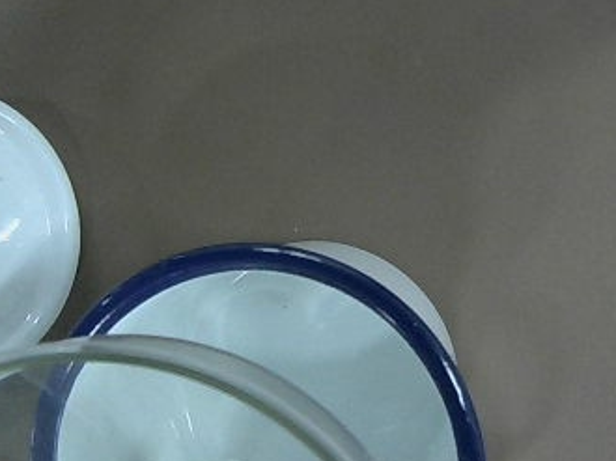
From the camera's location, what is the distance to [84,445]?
0.212 meters

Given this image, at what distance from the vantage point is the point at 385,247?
30.1 centimetres

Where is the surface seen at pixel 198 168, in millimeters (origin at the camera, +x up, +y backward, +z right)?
(22, -312, -39)

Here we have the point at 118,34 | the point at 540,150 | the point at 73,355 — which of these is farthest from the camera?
the point at 118,34

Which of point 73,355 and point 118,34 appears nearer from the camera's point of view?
point 73,355

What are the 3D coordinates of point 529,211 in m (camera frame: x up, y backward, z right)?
(0.006, -0.292, 0.075)

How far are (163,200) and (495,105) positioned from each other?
12.2cm

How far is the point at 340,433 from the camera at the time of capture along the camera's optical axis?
0.631 ft

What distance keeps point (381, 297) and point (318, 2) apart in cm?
13.3

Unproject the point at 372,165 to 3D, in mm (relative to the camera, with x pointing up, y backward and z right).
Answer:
(23, -300, 22)

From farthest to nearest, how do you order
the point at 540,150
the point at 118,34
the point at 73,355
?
the point at 118,34 > the point at 540,150 > the point at 73,355

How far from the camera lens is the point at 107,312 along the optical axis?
22.2cm

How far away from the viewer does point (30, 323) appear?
31.5 cm

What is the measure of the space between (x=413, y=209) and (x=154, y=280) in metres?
0.112

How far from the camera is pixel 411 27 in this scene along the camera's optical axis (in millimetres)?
295

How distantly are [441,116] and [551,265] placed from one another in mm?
63

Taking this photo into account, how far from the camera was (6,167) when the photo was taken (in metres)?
0.311

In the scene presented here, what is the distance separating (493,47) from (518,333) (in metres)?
0.098

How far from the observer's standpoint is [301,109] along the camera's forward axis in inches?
11.95

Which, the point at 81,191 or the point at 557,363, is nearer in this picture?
the point at 557,363

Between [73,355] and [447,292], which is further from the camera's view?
[447,292]

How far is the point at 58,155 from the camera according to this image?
1.055 ft

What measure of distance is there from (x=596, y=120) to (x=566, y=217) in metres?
0.034
